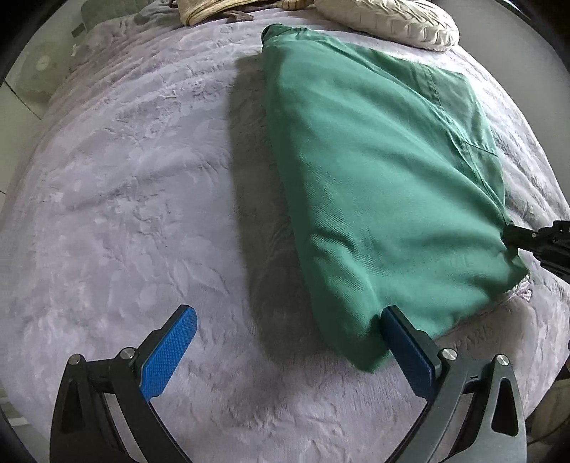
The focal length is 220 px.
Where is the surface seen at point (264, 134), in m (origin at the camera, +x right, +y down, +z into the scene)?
(-0.022, -0.107, 0.200)

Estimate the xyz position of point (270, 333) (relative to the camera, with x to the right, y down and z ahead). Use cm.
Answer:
(-1.1, 6.5, 14.9)

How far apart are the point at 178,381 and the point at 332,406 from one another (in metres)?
0.121

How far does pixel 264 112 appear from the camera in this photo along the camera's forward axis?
20.8 centimetres

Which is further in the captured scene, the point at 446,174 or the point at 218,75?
the point at 218,75

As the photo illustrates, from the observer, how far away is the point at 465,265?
0.118m

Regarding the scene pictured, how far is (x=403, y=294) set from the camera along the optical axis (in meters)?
0.115

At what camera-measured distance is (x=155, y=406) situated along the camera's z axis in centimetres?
12.9

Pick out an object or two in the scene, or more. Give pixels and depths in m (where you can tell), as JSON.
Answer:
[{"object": "cream round pillow", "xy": [388, 21]}, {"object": "green garment", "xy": [373, 171], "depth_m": 0.127}, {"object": "grey plush bedspread", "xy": [124, 199], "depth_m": 0.196}, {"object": "beige crumpled cloth", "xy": [214, 9]}]

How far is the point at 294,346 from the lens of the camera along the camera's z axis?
144mm

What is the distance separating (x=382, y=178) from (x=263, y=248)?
100 millimetres

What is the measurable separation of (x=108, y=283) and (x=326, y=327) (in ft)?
0.697

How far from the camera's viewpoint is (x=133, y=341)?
0.504 ft

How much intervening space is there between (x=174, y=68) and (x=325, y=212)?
382 millimetres

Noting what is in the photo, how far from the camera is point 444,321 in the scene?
118mm

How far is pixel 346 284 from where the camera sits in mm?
107

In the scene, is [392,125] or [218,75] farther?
[218,75]
